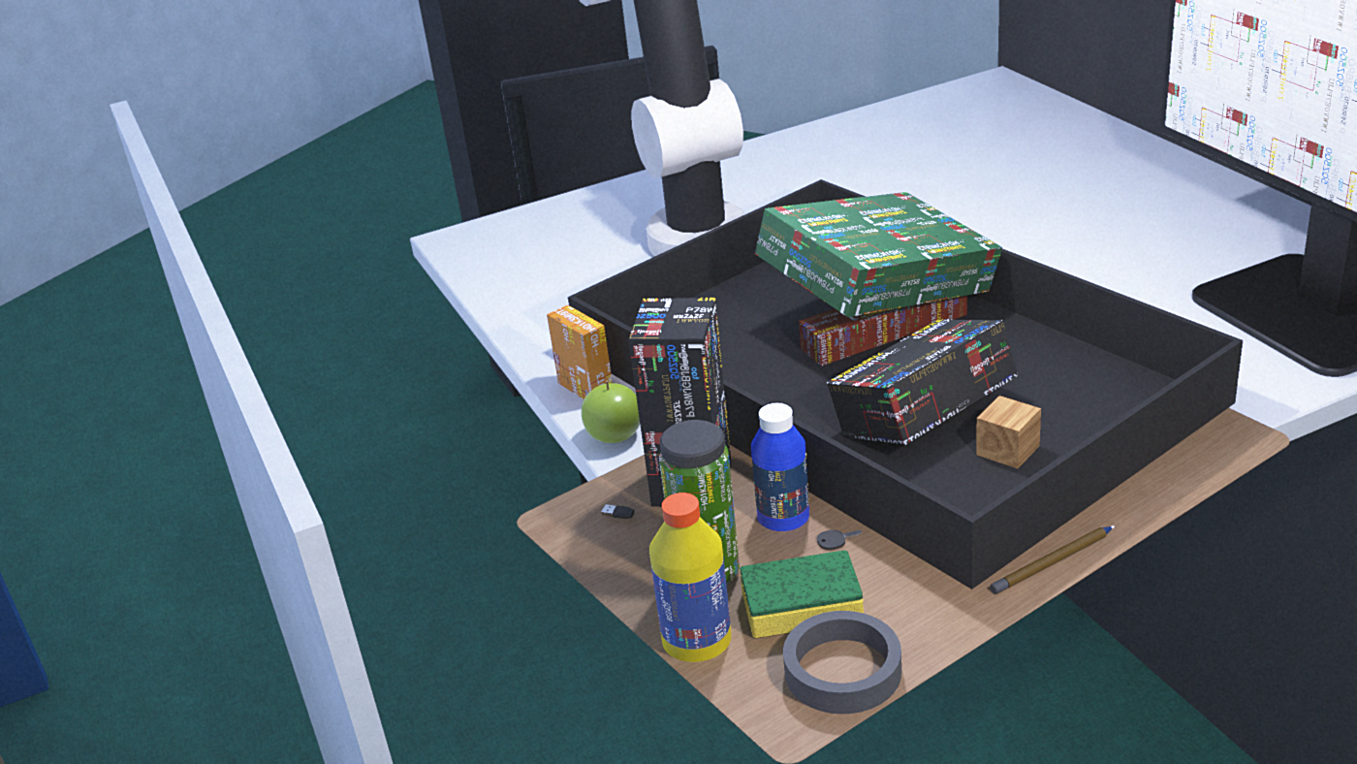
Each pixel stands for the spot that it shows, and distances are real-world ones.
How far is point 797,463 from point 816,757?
1.177m

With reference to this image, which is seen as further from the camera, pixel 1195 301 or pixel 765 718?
pixel 1195 301

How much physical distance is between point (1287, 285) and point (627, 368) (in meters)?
0.752

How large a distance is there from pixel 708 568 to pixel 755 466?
184 millimetres

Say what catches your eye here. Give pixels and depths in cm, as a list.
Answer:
- box (922, 380): 142.5 cm
- bottle (689, 583): 119.3 cm

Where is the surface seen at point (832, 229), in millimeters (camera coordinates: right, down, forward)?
(167, -166, 1579)

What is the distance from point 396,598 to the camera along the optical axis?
2.831m

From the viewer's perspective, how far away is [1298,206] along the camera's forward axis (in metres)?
1.823

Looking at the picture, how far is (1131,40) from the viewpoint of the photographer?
2024mm

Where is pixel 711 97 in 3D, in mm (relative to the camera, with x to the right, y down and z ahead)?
(41, -348, 1780)

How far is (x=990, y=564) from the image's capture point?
128.7 cm

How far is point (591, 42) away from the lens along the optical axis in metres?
3.084

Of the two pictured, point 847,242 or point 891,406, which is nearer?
point 891,406

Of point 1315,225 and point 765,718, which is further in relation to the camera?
point 1315,225

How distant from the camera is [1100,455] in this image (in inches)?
52.81

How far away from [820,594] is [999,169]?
94.3 centimetres

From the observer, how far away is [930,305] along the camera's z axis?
5.387 ft

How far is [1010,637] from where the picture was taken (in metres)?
2.573
